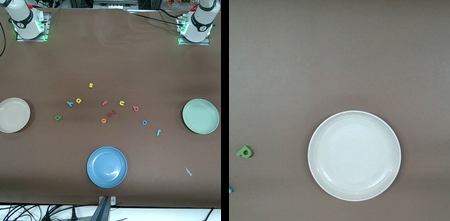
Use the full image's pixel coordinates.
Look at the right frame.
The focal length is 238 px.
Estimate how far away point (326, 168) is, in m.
0.530
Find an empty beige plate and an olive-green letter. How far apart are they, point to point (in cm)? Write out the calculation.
Empty beige plate: pixel (354, 154), depth ≈ 52.6 cm
Olive-green letter: pixel (245, 152), depth ≈ 53.2 cm
Offset across the image ≈ 24.6 cm
Depth offset = 53.2 - 52.6 = 0.6 cm
Total distance = sqrt(offset across the image^2 + depth offset^2) = sqrt(24.6^2 + 0.6^2) = 24.6 cm
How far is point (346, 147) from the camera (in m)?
0.523
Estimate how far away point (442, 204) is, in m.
0.546
